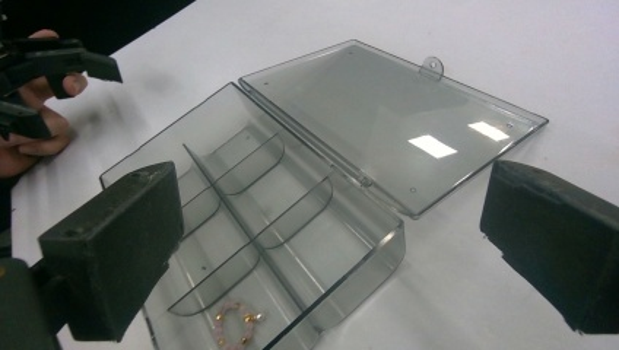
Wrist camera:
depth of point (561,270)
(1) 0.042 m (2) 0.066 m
2
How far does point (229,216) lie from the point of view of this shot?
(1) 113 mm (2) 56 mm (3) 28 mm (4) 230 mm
4
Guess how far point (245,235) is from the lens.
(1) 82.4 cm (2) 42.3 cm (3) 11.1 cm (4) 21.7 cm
4
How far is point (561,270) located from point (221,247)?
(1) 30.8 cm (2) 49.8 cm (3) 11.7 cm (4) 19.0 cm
4
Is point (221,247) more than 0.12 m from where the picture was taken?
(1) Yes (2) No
1
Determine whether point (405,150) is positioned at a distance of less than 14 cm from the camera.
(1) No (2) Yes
1
